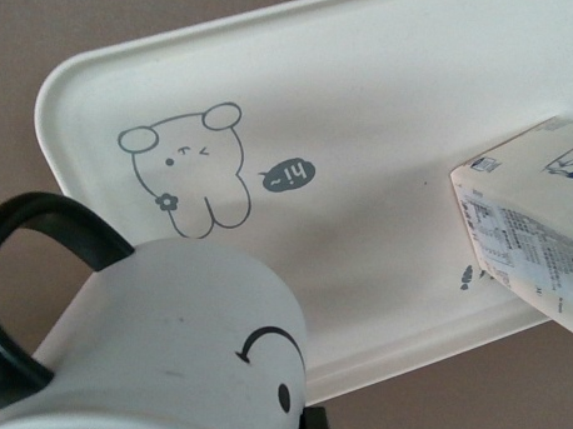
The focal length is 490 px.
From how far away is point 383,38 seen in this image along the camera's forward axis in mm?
241

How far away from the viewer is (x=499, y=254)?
0.823ft

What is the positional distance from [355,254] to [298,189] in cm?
5.2

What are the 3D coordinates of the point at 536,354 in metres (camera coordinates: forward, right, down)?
(0.323, 0.177, 0.099)

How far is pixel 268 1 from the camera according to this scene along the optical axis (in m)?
0.232

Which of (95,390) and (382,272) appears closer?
(95,390)

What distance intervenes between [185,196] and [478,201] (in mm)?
150

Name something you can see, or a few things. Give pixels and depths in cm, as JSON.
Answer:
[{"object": "tray", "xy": [402, 134], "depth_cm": 25.8}]

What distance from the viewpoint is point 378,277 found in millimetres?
283

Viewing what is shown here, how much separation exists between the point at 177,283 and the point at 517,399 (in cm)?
30.0

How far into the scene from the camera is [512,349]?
0.318 meters

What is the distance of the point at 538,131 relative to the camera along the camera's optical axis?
25.0 cm

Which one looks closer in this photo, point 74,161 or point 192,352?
point 192,352

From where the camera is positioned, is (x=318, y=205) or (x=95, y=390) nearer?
(x=95, y=390)

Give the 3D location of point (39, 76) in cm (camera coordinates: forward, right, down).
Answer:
(22.9, -10.8, -6.0)

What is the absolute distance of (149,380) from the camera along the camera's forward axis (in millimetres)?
113

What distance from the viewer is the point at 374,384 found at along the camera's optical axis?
310 millimetres

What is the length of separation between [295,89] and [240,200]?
6.3 centimetres
